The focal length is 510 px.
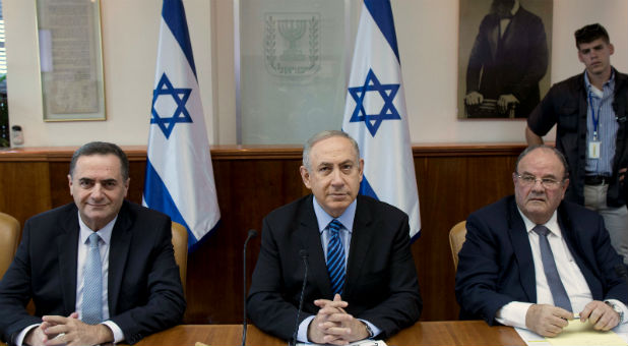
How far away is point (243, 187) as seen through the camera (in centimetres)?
340

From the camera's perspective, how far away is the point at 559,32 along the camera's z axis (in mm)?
3918

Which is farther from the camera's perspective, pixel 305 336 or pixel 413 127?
pixel 413 127

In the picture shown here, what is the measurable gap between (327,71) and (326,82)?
9 centimetres

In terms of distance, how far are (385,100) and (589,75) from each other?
117cm

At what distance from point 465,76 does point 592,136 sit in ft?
3.89

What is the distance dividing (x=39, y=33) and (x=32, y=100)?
494 millimetres

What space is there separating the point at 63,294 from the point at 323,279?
3.08 ft

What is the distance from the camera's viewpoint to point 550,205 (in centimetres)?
199

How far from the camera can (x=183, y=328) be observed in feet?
5.54

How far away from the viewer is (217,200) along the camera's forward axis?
3.36 m

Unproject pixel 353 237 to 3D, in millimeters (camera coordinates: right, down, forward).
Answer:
(145, 240, 1896)

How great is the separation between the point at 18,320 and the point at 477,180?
281 cm

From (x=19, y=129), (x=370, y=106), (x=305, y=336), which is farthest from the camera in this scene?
(x=19, y=129)

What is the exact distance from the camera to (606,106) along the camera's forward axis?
9.50ft

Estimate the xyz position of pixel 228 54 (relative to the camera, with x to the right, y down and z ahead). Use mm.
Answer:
(-657, -906, 3910)

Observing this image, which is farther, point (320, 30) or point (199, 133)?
point (320, 30)

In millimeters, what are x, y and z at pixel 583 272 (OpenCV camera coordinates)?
(1038, 381, 1964)

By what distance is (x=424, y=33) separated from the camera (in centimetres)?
387

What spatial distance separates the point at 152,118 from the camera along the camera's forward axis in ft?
9.89

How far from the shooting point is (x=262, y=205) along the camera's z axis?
3.41m

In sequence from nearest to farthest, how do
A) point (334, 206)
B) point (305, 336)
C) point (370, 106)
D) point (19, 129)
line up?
point (305, 336) < point (334, 206) < point (370, 106) < point (19, 129)

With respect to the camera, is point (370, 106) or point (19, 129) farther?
point (19, 129)
